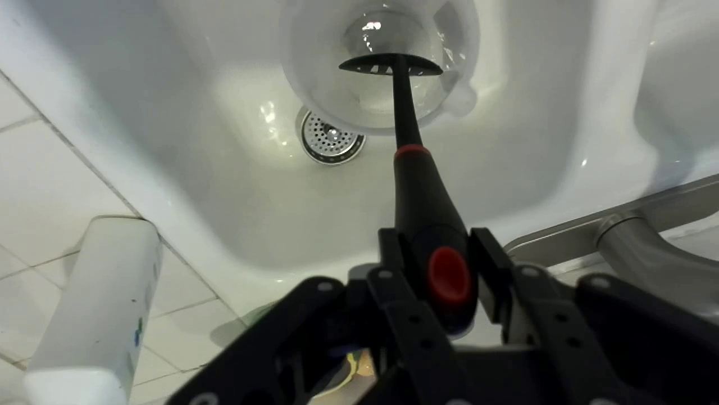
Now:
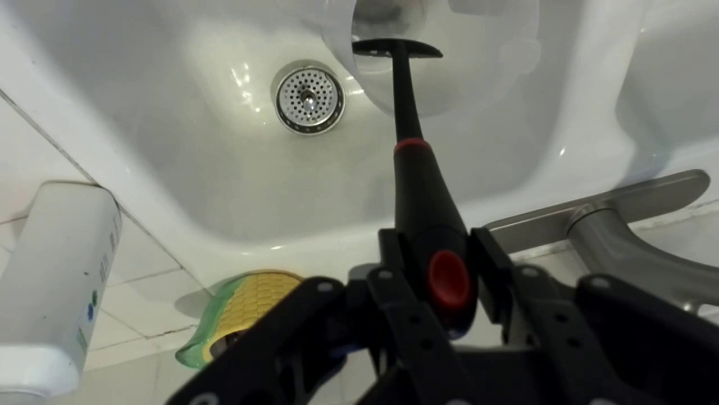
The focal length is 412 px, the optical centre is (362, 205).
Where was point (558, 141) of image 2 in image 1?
[579, 152]
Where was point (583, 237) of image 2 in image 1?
[613, 248]
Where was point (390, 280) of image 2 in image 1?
on the gripper
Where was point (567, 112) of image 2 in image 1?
[585, 124]
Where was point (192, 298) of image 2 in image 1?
[227, 329]
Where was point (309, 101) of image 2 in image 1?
[332, 132]
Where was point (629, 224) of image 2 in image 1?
[660, 233]
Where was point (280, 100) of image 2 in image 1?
[305, 133]
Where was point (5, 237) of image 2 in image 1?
[56, 274]
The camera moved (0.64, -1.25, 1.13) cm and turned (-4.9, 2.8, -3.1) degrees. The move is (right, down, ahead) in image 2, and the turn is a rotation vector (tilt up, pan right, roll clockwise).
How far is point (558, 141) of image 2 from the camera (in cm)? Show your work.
In image 1: (579, 152)
Lens distortion: small
Corrected for the turn = (579, 152) rotated by (4.9, -2.8, 3.1) degrees = (560, 129)
Parallax in y = 129 − 141 = -12 px
Pixels from centre = 129 − 205 = -76 px
Depth = (focal length × move down − pixels from centre × move ahead) / parallax = (412 × (-1.25) − (-76) × 1.13) / (-12) = (-515 − (-85.88)) / (-12) = -429.12 / (-12) = 35.8 cm
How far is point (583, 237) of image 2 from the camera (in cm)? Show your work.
In image 1: (613, 248)
Lens distortion: small
Corrected for the turn = (613, 248) rotated by (4.9, -2.8, 3.1) degrees = (583, 224)
Parallax in y = 224 − 237 = -13 px
Pixels from centre = 224 − 205 = 19 px
Depth = (focal length × move down − pixels from centre × move ahead) / parallax = (412 × (-1.25) − 19 × 1.13) / (-13) = (-515 − 21.47) / (-13) = -536.47 / (-13) = 41.3 cm
